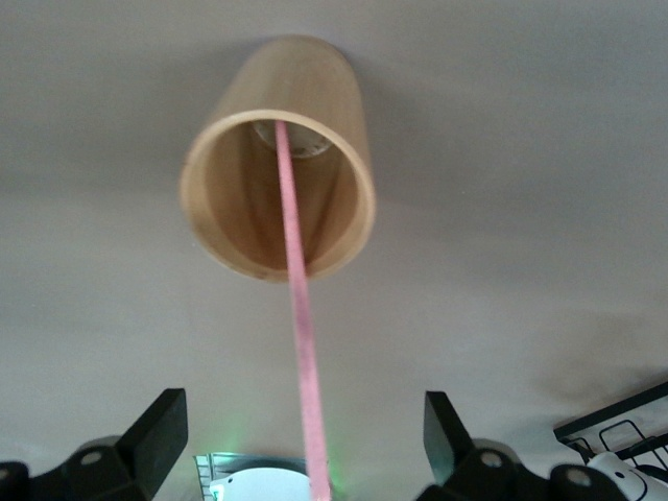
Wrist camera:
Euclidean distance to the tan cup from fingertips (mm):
131
